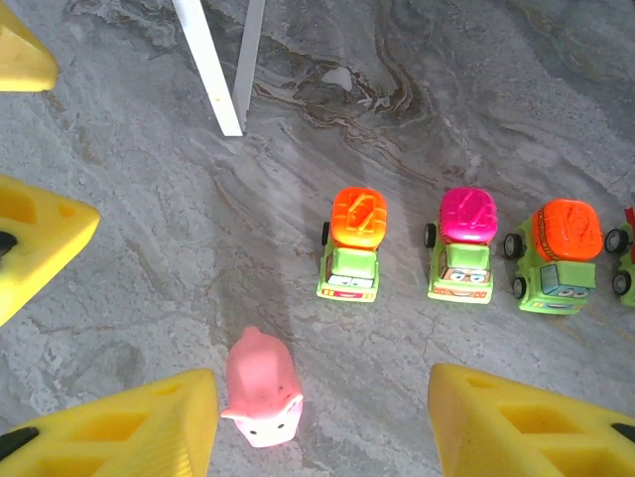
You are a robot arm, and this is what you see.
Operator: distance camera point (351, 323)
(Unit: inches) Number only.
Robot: 8
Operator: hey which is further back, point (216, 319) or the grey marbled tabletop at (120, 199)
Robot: grey marbled tabletop at (120, 199)
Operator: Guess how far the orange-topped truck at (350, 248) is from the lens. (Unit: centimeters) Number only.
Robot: 18
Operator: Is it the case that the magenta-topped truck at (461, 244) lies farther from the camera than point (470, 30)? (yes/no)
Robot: no
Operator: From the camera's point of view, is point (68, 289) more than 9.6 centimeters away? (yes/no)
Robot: yes
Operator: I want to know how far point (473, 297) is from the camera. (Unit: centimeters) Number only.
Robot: 19
